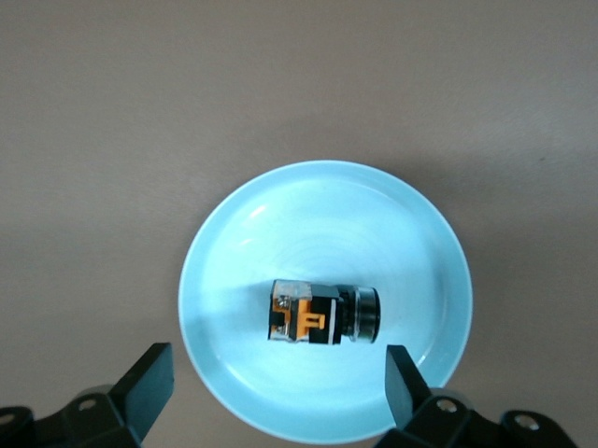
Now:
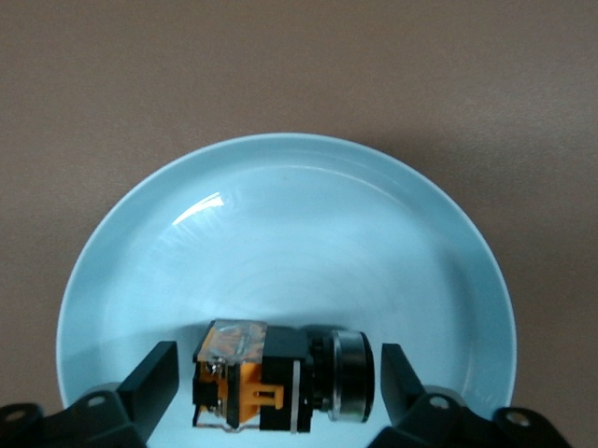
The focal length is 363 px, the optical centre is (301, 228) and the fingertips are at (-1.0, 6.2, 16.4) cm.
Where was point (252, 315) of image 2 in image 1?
[300, 277]
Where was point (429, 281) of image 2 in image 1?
[417, 258]
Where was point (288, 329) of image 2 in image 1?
[324, 286]
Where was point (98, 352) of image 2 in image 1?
[200, 298]
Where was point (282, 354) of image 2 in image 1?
[324, 295]
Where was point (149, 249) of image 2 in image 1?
[235, 232]
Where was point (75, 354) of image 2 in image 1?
[188, 297]
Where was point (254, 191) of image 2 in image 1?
[304, 196]
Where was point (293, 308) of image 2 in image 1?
[327, 273]
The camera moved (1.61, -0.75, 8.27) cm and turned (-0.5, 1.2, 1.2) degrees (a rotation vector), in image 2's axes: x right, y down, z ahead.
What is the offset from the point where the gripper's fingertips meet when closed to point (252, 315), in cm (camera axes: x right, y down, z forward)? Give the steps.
Same point in image 1: (300, 277)
Lens distortion: small
Corrected for the turn = (300, 277) rotated by (0.5, -1.2, -1.2) degrees = (293, 274)
Parallax in x = 293 − 252 = 41 px
Pixels from centre = 293 − 301 = -8 px
Depth = (focal length × move right − pixels from centre × move ahead) ÷ parallax = (363 × 1.61 − (-8) × 8.27) ÷ 41 = (584.43 − (-66.16)) ÷ 41 = 650.59 ÷ 41 = 15.9 cm
Right of the camera = (x − centre x) × depth ÷ focal length = (252 − 301) × 15.9 ÷ 363 = -2.1 cm
Down from the camera = (y − centre y) × depth ÷ focal length = (315 − 228) × 15.9 ÷ 363 = 3.8 cm
From the fingertips = (right, down, depth) − fingertips = (-2.1, 3.8, 15.9) − (-1.0, 6.2, 16.4) = (-1.1, -2.4, -0.5) cm
Between the fingers? no
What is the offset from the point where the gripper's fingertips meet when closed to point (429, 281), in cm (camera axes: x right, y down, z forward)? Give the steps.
Same point in image 1: (417, 258)
Lens distortion: small
Corrected for the turn = (417, 258) rotated by (0.5, -1.2, -1.2) degrees = (409, 252)
Parallax in y = 252 − 281 = -29 px
Pixels from centre = 252 − 228 = 24 px
Depth = (focal length × move down − pixels from centre × move ahead) ÷ parallax = (363 × (-0.75) − 24 × 8.27) ÷ (-29) = (-272.25 − 198.48) ÷ (-29) = -470.73 ÷ (-29) = 16.2 cm
Right of the camera = (x − centre x) × depth ÷ focal length = (429 − 301) × 16.2 ÷ 363 = 5.7 cm
Down from the camera = (y − centre y) × depth ÷ focal length = (281 − 228) × 16.2 ÷ 363 = 2.4 cm
From the fingertips = (right, down, depth) − fingertips = (5.7, 2.4, 16.2) − (-1.0, 6.2, 16.4) = (6.7, -3.8, -0.2) cm
Between the fingers? no
